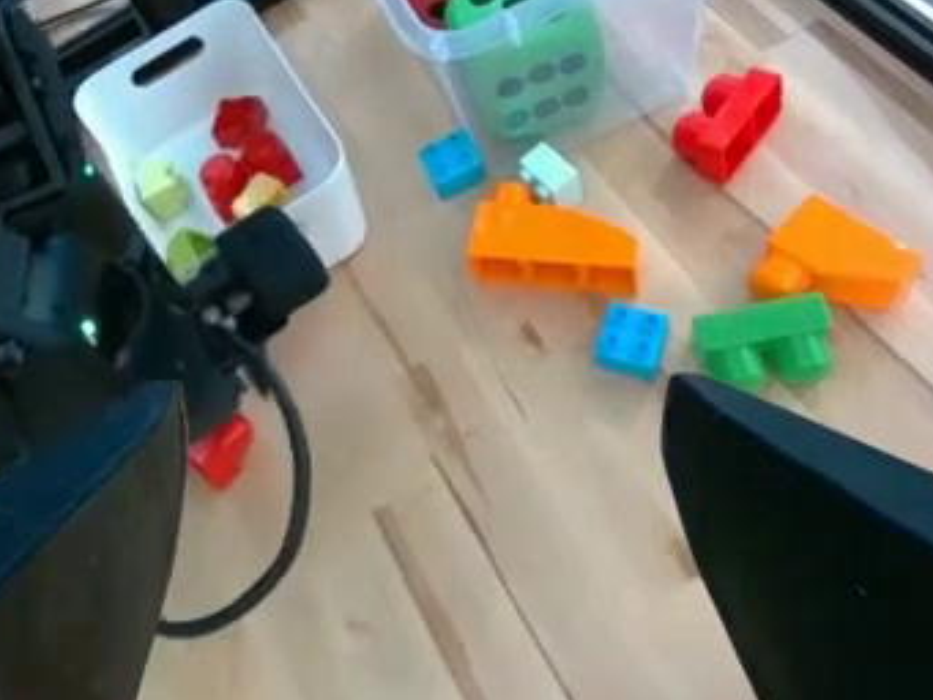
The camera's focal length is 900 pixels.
Input: Which side of the green die seen at (537, 80) needs a block so the red block seen at (720, 132) can't slide sideways into it, left or right, from the camera's view?
(A) right
(B) left
Output: (A)
Input: From the camera's view, does putting your hand on the right side of the green die seen at (537, 80) and pushing move the green die seen at (537, 80) toward the red block seen at (720, 132)?
(A) yes
(B) no
Output: (B)
